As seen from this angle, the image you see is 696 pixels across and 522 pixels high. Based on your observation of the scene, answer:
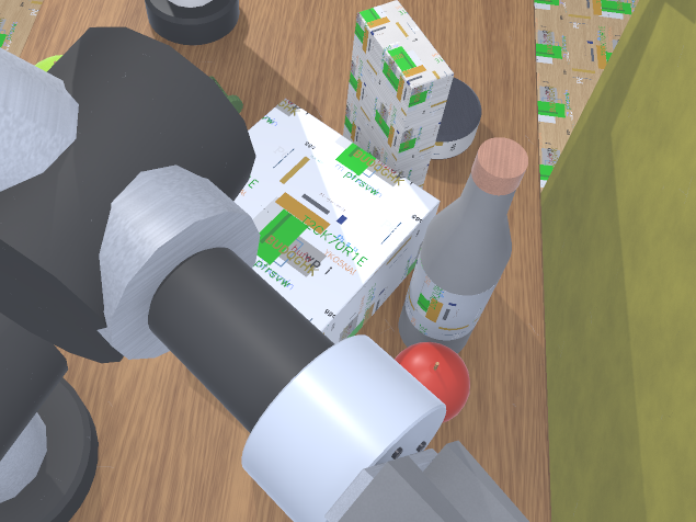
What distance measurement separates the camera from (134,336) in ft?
1.08

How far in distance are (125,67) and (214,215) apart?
80 millimetres

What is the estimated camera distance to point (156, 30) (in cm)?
78.8

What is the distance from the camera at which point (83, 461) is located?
53.8 centimetres

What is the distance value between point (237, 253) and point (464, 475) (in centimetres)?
13.8

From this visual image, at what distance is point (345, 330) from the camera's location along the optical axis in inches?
23.70

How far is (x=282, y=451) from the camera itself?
0.899ft

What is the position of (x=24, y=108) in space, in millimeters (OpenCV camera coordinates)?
(-127, -60, 301)

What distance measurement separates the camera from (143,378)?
607 millimetres

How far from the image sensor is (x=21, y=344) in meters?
0.44

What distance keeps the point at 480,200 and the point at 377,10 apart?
0.19 m

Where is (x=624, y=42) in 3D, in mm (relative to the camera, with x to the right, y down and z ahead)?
(360, -285, 1016)

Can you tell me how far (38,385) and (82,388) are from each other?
15.2cm

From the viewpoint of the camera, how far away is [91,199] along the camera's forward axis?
30.8cm

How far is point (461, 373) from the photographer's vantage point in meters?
0.57

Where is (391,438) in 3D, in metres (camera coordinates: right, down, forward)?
(0.015, 0.061, 0.266)
